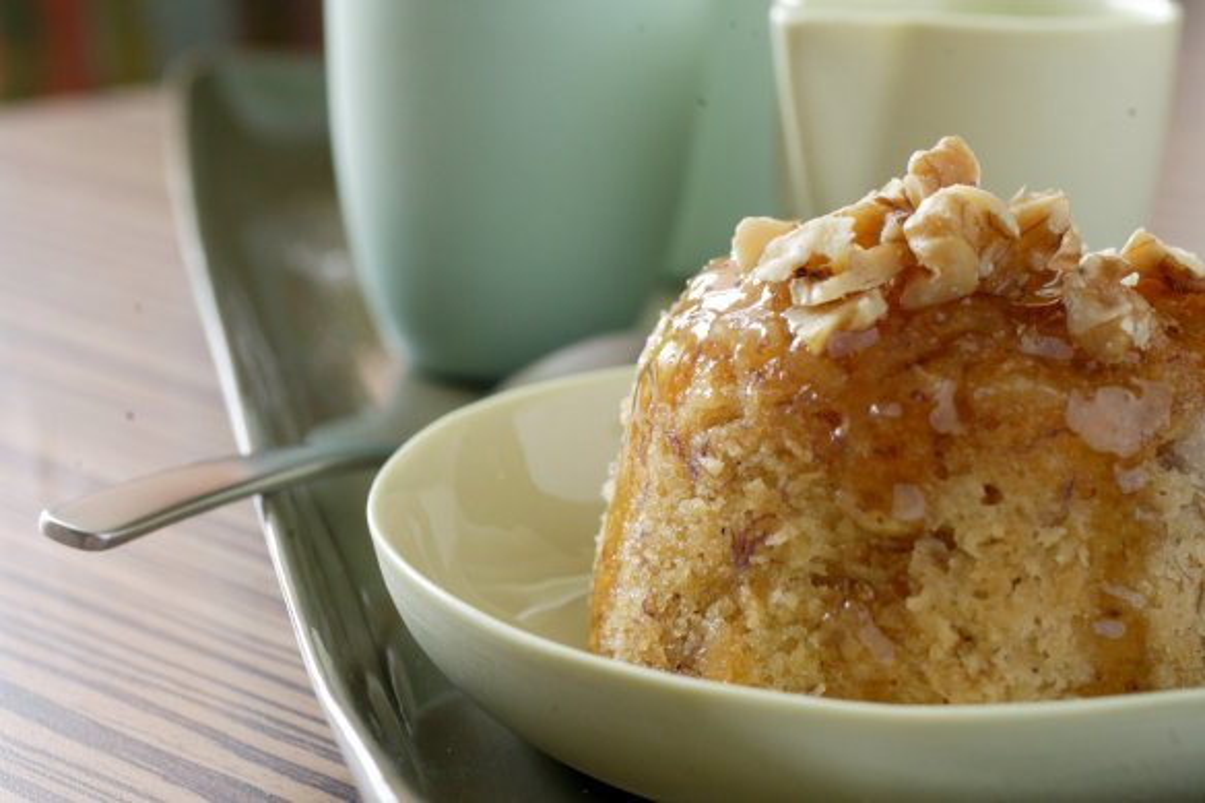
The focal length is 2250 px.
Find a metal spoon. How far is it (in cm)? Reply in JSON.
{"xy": [285, 461], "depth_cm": 35.7}
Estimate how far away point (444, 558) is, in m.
0.321
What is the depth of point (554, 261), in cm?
45.9
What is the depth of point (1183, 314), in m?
0.279
